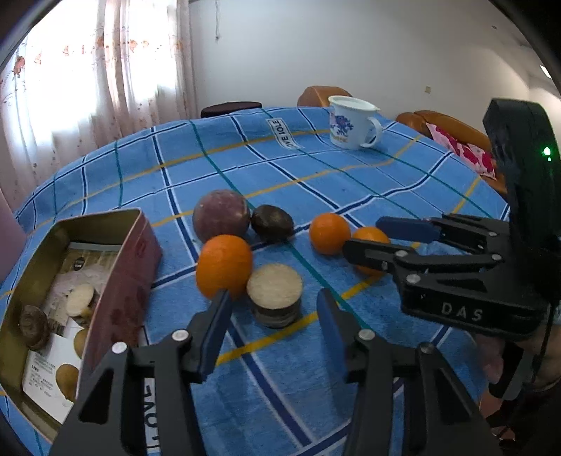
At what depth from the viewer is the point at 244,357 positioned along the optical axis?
0.384 feet

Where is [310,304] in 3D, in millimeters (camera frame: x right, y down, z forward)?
(25, 46, 147)

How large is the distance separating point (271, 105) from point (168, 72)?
121.0 centimetres

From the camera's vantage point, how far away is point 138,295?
0.436 feet

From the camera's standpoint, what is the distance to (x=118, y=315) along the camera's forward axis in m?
0.104

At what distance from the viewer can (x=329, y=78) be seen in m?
1.825

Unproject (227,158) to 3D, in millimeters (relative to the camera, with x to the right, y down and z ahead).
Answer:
(-77, -133, 326)

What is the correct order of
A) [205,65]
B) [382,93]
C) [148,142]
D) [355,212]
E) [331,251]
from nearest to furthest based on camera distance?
[331,251], [355,212], [148,142], [205,65], [382,93]

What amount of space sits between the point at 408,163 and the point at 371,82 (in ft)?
7.834

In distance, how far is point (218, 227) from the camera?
158mm

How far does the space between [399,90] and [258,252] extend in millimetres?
2859

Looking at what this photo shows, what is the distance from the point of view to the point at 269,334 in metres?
0.130

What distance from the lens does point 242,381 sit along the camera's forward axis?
4.14 inches

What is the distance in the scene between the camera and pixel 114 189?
10.59 inches

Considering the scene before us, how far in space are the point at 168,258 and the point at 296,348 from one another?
13.2 centimetres

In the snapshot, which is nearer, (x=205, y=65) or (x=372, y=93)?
(x=205, y=65)

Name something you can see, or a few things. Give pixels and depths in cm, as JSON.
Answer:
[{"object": "cut fruit", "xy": [275, 293], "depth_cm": 12.2}]

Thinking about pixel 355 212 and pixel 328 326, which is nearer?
pixel 328 326
